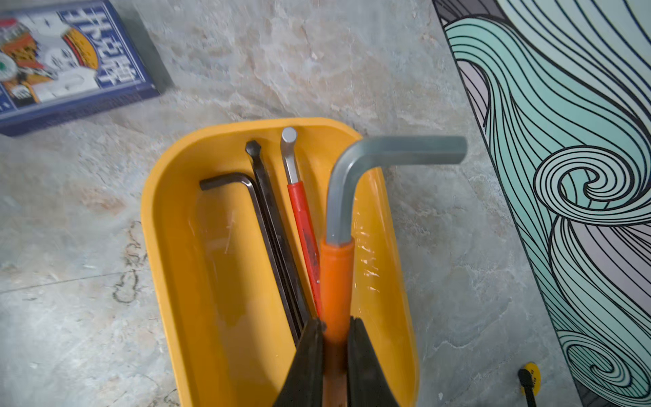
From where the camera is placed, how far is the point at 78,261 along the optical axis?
0.525 ft

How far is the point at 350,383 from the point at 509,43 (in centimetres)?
41.7

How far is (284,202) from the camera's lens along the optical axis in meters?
0.22

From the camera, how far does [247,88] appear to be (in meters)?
0.21

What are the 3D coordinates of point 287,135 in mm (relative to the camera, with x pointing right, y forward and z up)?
(-31, 171, 46)

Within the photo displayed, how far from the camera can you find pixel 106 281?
6.53 inches

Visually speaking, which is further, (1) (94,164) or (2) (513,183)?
(2) (513,183)

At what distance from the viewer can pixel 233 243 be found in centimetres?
20.1

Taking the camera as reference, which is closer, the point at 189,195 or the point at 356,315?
the point at 189,195

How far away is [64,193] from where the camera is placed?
0.16m

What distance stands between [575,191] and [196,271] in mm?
484

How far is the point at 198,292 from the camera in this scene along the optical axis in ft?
0.60

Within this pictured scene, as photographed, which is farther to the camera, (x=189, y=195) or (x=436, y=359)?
(x=436, y=359)

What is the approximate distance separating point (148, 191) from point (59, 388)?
143 millimetres

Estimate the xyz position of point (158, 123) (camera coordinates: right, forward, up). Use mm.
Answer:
(-136, 182, 58)

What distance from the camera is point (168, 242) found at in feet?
0.51

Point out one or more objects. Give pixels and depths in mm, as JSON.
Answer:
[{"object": "orange-sleeved hex key", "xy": [336, 268], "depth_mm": 73}]

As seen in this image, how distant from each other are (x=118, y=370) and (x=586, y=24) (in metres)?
0.54
